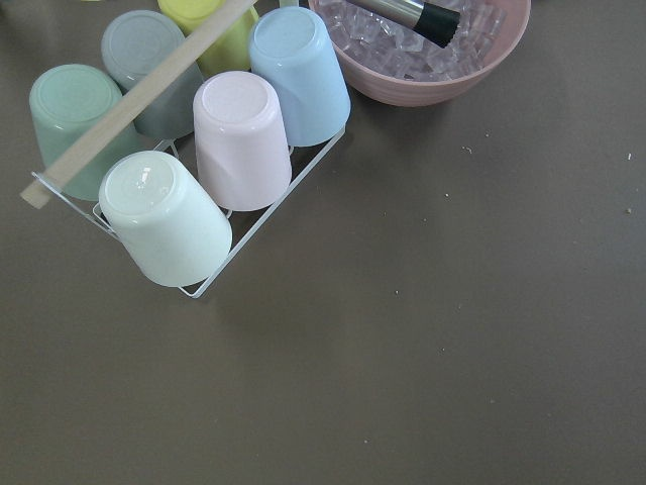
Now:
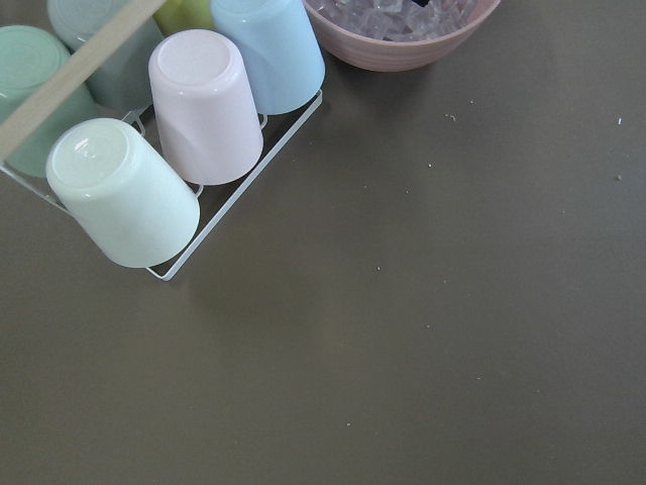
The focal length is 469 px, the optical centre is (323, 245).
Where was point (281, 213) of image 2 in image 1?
[304, 237]
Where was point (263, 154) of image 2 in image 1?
[290, 182]
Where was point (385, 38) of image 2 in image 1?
[406, 76]
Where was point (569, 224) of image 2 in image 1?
[580, 254]
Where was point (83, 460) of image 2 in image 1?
[111, 468]
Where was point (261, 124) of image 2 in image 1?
[289, 155]
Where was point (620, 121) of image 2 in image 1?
[630, 156]
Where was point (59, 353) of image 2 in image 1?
[92, 364]
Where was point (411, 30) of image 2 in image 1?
[431, 68]
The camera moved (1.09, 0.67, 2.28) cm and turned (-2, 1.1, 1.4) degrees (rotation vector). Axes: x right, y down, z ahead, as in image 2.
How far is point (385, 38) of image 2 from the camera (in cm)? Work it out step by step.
In image 1: (406, 76)
Lens distortion: small
Without the rotation = (406, 76) rotated by (2, -1.1, -1.4) degrees = (393, 56)
Disparity in y = 56 − 38 = 18 px
Pixels from centre = 56 − 245 = -189 px
Depth = (focal length × move down − pixels from centre × move ahead) ÷ disparity = (469 × 0.67 − (-189) × 2.28) ÷ 18 = (314.23 − (-430.92)) ÷ 18 = 745.15 ÷ 18 = 41.4 cm
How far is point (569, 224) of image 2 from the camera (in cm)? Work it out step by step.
In image 1: (580, 254)
Lens distortion: small
Without the rotation = (580, 254) rotated by (2, -1.1, -1.4) degrees = (568, 232)
Disparity in y = 232 − 224 = 8 px, too small to triangulate
Estimated depth ≈ 43.4 cm
